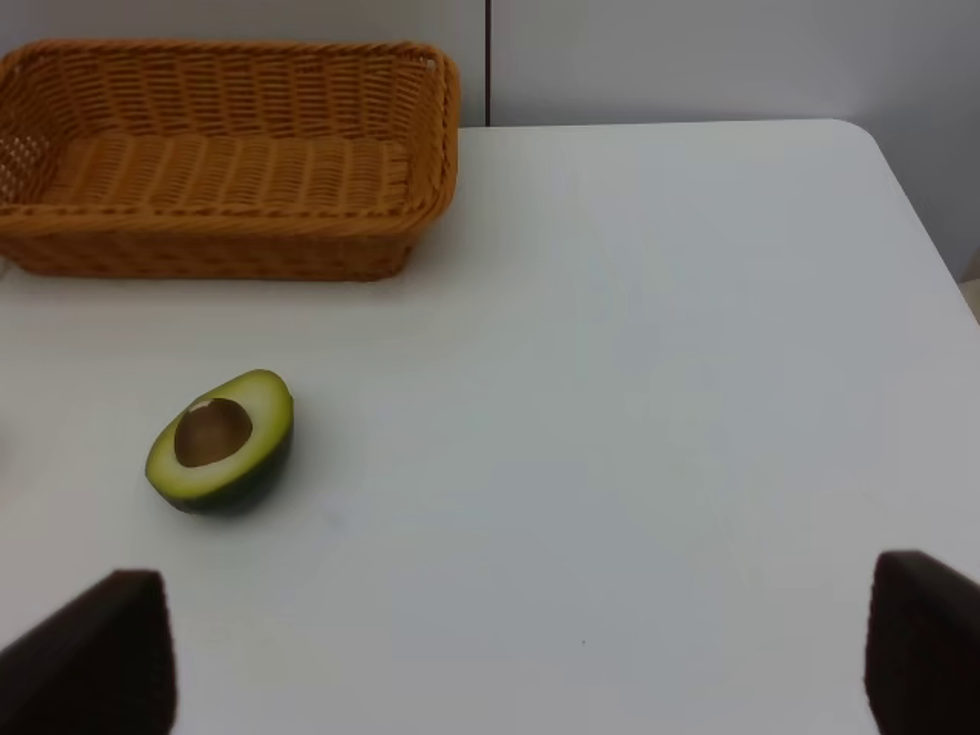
In photo terms, if a rope tied to the avocado is pulled leftwards, does the avocado move away from the centre or toward the centre?

away from the centre

Say the avocado is blown leftward. Does it drift toward the edge or the middle of the image?

the edge

